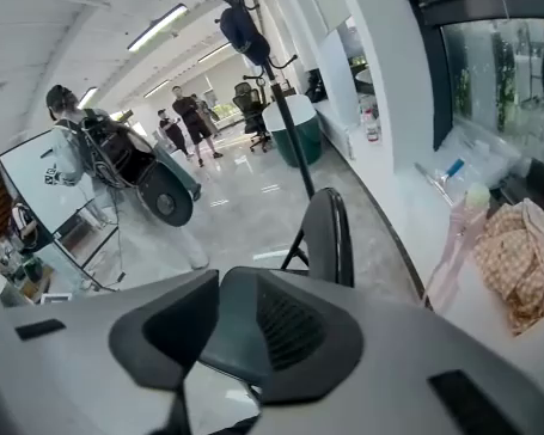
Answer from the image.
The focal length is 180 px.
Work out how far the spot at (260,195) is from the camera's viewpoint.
Approx. 1.93 m

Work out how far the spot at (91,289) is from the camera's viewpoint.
Approx. 1.44 m

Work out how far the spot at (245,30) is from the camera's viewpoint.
Approx. 0.49 m

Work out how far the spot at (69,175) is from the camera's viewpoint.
Approx. 0.54 m

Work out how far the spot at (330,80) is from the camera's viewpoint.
Approx. 1.22 m

